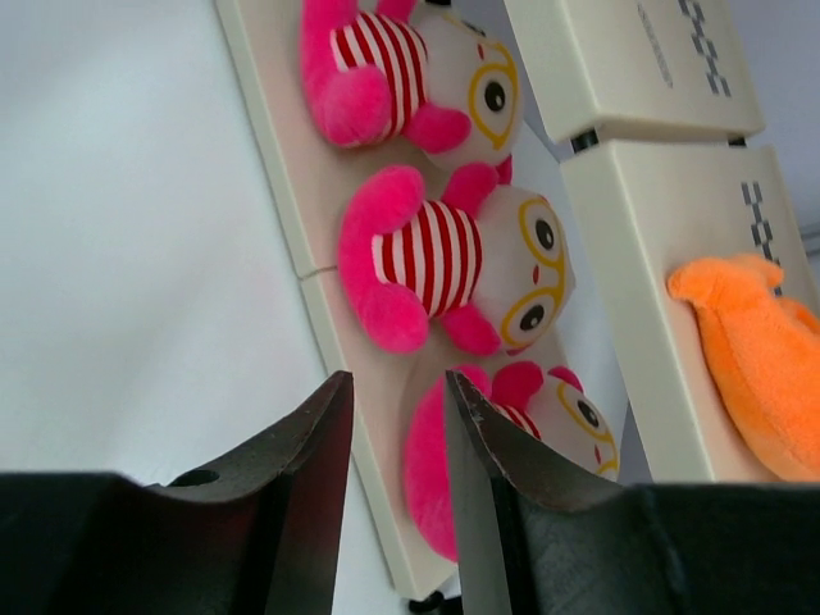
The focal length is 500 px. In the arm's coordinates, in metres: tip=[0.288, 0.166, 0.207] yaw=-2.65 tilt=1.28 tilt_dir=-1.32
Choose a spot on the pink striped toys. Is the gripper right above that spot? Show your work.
Pink striped toys: at (436, 256)
Going straight down, the gripper lands at: (202, 427)
Offset right in the picture ≈ 0.101 m
Offset up in the picture ≈ 0.104 m
Picture right, in the arm's axes = (cos(yaw), sin(yaw)) = (cos(-2.65), sin(-2.65)) = (-0.882, -0.472)
Picture up, in the arm's axes = (-sin(yaw), cos(yaw)) = (0.472, -0.882)
Move = offset right × picture right + offset up × picture up = 0.101 × (-0.882, -0.472) + 0.104 × (0.472, -0.882) = (-0.040, -0.139) m
Target = tip + move = (0.288, 0.166) + (-0.040, -0.139) = (0.248, 0.027) m
Distance to move = √((-0.040)² + (-0.139)²) = 0.145 m
Lined up (within 0.02 m)? 0.145 ≥ 0.02, so no
